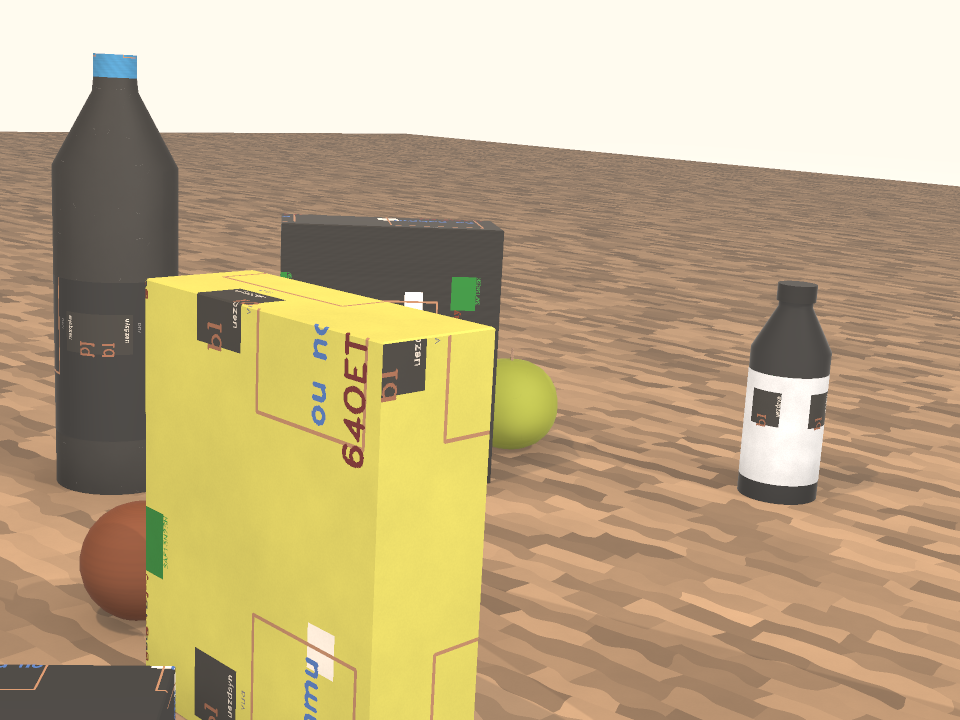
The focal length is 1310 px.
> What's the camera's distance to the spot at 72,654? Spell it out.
Six hundred ninety-four millimetres.
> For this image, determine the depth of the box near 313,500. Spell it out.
Five hundred thirty-seven millimetres.
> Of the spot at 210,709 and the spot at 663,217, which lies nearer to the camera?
The spot at 210,709.
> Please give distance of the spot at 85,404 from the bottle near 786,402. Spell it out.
Five hundred sixteen millimetres.
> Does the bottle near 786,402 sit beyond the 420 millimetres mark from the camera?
Yes.
